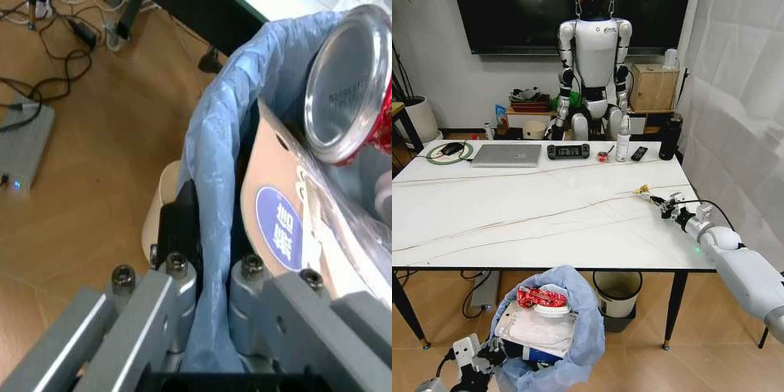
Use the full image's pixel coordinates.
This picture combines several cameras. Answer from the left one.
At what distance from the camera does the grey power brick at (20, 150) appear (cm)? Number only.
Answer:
81.9
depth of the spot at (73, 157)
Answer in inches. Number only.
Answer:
37.2
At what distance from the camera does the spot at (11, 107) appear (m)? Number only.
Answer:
0.859
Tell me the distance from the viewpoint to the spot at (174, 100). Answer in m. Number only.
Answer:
1.357
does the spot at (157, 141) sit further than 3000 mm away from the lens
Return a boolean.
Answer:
false
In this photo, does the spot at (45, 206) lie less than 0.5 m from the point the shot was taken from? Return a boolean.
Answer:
false
